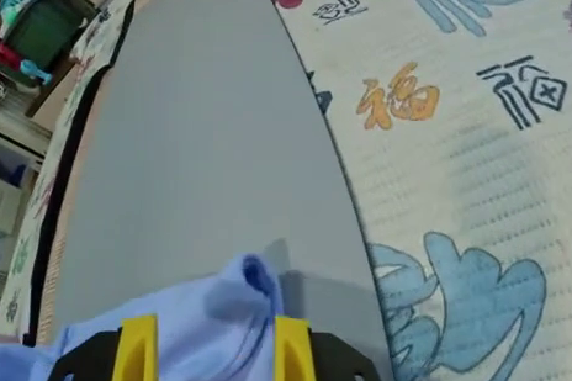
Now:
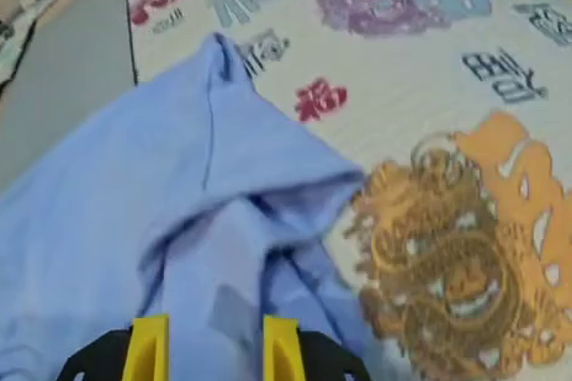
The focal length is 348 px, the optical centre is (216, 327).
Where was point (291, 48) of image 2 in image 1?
[571, 97]
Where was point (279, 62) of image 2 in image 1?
[559, 114]
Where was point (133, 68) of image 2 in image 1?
[302, 64]
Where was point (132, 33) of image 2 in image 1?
[283, 18]
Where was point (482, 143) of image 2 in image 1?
out of view
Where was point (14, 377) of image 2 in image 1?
out of view
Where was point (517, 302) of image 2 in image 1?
out of view
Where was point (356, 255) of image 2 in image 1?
out of view
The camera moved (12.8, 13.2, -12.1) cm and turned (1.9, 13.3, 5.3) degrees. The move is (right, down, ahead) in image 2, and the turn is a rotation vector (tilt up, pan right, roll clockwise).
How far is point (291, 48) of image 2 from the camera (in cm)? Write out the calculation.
Same point in image 1: (571, 97)
Lens distortion: too large to triangulate
Depth ≈ 32.7 cm
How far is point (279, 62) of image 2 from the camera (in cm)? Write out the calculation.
Same point in image 1: (559, 114)
Lens distortion: too large to triangulate
Depth ≈ 33.1 cm
